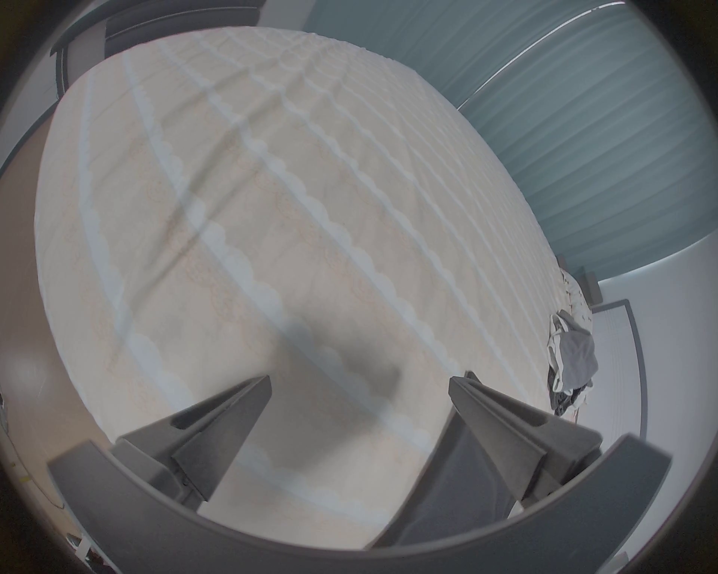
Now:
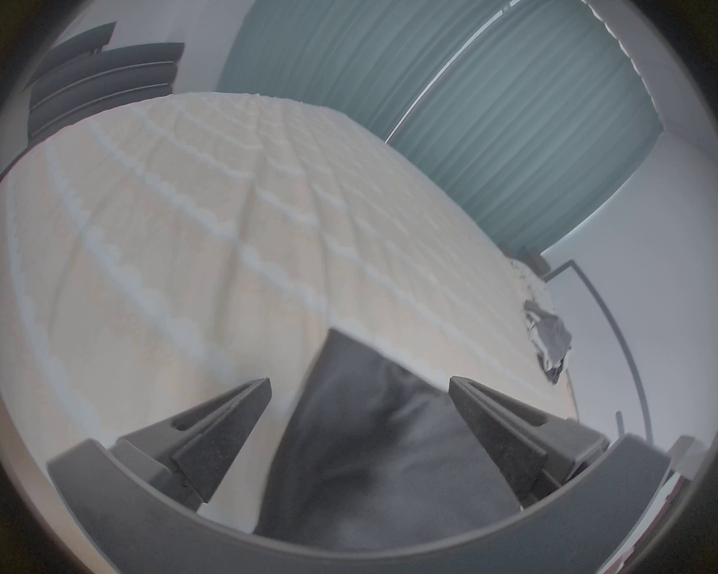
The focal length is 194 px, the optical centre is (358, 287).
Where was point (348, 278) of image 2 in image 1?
[284, 122]
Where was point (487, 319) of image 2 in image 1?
[485, 266]
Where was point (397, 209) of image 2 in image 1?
[407, 126]
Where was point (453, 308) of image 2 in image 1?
[423, 211]
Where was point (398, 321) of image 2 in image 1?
[315, 163]
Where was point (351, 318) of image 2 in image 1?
[261, 139]
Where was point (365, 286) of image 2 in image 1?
[298, 131]
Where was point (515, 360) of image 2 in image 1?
[512, 341]
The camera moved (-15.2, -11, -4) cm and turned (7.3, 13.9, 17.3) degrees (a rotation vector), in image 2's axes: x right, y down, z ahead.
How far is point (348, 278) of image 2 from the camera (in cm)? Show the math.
In image 1: (284, 122)
Lens distortion: too large to triangulate
Estimated depth: about 19.0 cm
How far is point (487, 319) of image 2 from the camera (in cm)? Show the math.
In image 1: (485, 266)
Lens distortion: too large to triangulate
Estimated depth: about 35.5 cm
